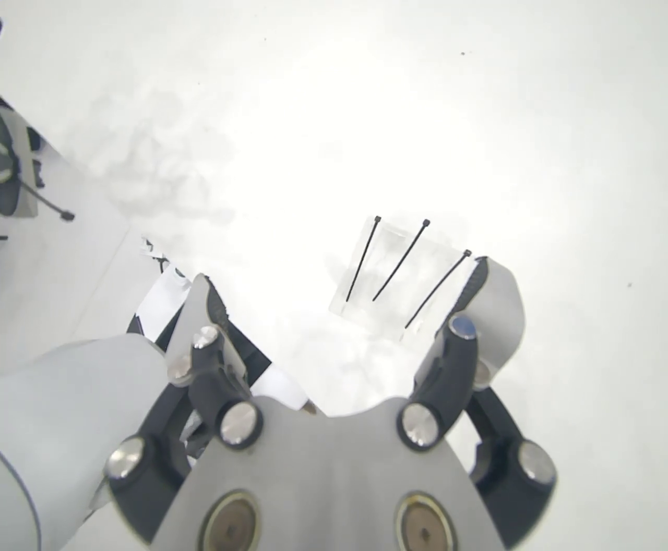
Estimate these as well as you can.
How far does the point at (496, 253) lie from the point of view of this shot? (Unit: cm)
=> 21.0 cm or so.
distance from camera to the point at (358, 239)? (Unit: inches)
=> Estimated at 9.5 in.
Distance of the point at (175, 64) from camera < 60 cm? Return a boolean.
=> true
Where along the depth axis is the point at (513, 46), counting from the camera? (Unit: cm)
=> 20.1 cm or so.
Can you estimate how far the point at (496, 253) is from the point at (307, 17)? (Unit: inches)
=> It comes to 11.9 in.
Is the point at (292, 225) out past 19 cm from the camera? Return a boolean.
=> true
